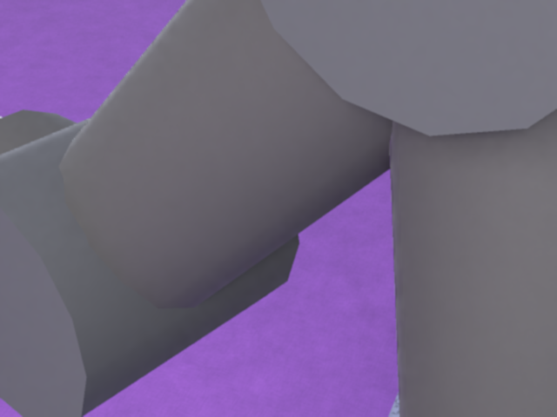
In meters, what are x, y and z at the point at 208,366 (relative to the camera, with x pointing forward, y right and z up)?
(1.457, -0.106, -0.238)

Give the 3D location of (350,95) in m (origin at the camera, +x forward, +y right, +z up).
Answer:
(0.219, 0.016, 0.026)

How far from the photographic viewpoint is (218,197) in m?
0.29

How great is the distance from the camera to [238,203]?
295 millimetres

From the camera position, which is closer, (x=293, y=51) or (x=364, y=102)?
(x=364, y=102)

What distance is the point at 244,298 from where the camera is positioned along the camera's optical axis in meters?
0.41

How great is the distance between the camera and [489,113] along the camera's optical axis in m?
0.20

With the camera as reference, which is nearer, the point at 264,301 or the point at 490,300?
the point at 490,300

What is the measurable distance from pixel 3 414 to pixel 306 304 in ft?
1.67

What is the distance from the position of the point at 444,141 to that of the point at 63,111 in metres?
1.98

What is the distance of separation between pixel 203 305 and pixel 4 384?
9.1 cm

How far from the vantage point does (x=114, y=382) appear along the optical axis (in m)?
0.36

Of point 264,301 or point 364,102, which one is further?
point 264,301

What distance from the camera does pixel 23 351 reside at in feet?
1.22

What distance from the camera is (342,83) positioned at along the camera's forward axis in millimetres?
219

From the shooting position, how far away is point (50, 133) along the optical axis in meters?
0.41

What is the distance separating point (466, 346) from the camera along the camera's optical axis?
9.83 inches

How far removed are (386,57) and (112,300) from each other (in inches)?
6.81

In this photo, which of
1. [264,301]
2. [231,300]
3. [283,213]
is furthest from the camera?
[264,301]

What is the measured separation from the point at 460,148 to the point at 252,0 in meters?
0.07

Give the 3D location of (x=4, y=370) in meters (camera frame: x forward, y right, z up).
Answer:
(0.391, -0.111, -0.066)

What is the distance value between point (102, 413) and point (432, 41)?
1245 mm

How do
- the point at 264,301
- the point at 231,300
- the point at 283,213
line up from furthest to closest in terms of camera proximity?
the point at 264,301, the point at 231,300, the point at 283,213
